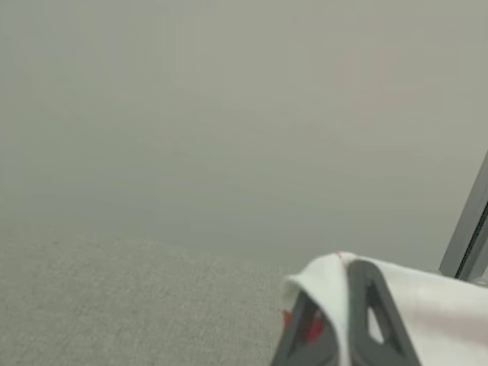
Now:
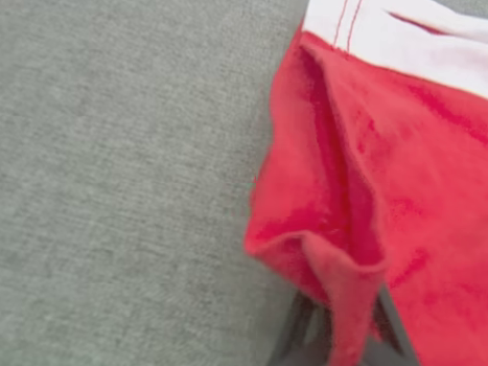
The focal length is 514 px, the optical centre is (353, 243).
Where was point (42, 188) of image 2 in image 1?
out of view
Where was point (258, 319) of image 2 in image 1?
out of view
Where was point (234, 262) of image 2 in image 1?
out of view
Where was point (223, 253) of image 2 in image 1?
out of view
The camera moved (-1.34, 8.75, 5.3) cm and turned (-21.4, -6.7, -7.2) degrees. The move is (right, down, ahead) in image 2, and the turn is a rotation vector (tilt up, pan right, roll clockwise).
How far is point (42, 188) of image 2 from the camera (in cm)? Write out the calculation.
Same point in image 1: out of view, so can't triangulate
Depth by eye ~ 12.2 cm
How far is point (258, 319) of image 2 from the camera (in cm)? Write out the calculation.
Same point in image 1: out of view, so can't triangulate
Depth by eye ~ 11.8 cm
